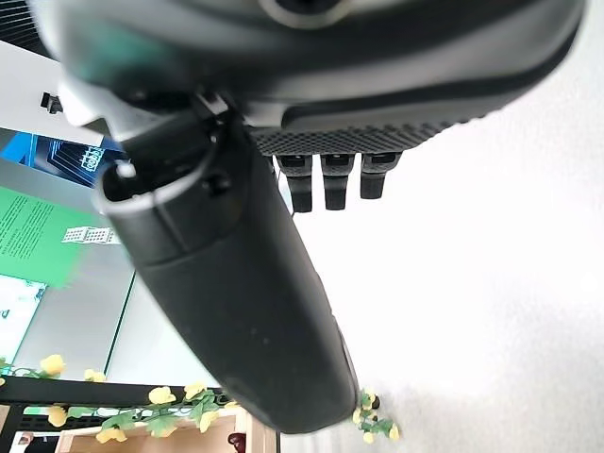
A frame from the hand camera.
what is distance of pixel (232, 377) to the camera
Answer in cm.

8.0 cm

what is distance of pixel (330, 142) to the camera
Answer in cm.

9.0 cm

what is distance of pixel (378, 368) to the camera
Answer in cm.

76.7 cm

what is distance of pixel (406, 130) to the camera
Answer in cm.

7.6 cm

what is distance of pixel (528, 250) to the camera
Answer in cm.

58.9 cm

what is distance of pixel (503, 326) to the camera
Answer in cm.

58.3 cm

